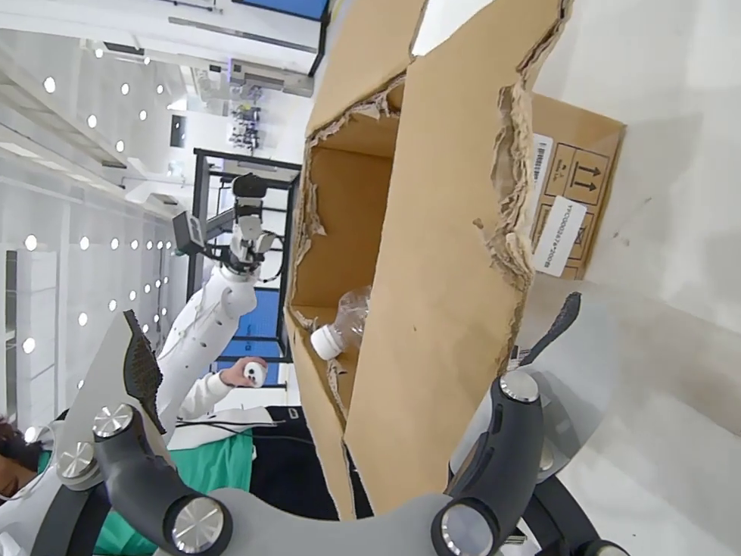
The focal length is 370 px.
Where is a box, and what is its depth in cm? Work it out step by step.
Pixel: (574, 145)
Edge pixels: (542, 271), (580, 108)
Apparent size = sqrt((580 - 542)**2 + (271 - 108)**2) = 167 px
Physical size ~ 11.3 cm
Distance from the camera = focal length * physical size / apparent size = 370 * 11.3 / 167 = 25.0 cm
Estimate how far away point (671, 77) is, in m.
0.21
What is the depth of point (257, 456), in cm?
83.5
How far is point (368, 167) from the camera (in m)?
0.47
